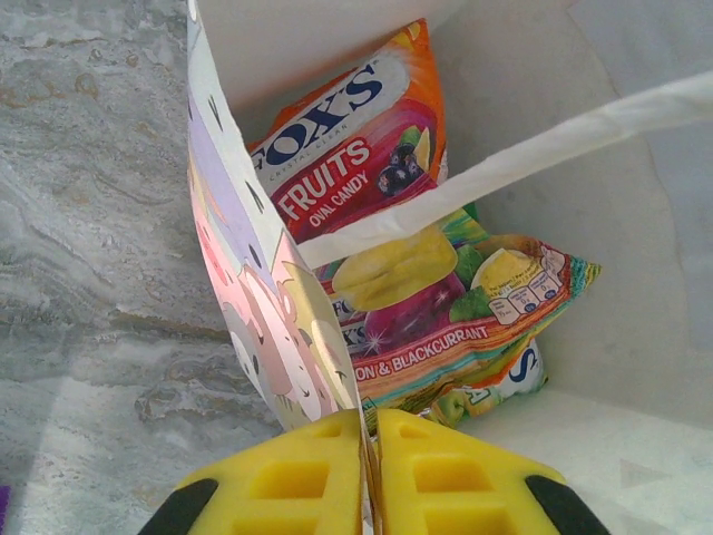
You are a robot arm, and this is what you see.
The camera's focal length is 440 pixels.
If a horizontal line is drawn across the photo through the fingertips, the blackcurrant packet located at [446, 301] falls above it.
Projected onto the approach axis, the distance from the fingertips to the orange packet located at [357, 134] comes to 0.100m.
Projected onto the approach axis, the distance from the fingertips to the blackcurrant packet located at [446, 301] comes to 0.077m.
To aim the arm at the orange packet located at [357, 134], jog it 0.004m left and 0.046m up.
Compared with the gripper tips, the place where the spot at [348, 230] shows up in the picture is higher.
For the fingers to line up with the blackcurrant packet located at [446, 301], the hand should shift 0.030m right.
